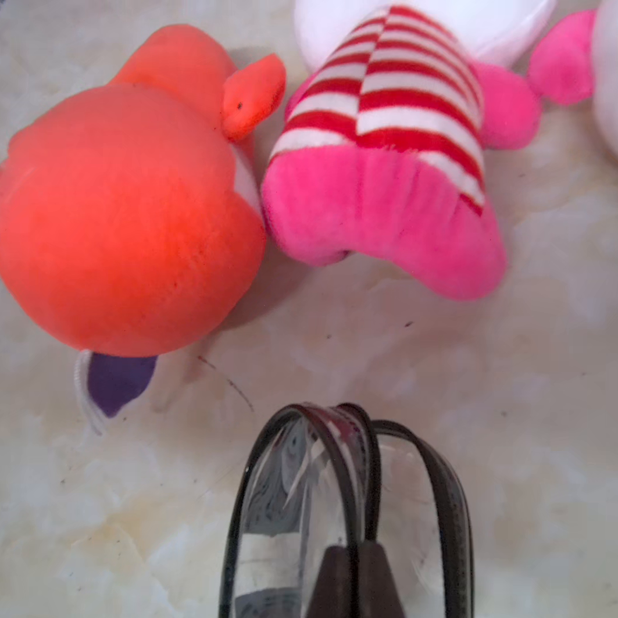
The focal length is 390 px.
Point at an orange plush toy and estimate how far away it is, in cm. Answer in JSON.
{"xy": [126, 226], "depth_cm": 13.7}
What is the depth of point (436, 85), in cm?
14.2
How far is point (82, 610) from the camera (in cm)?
19.0
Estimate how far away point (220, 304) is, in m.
0.167
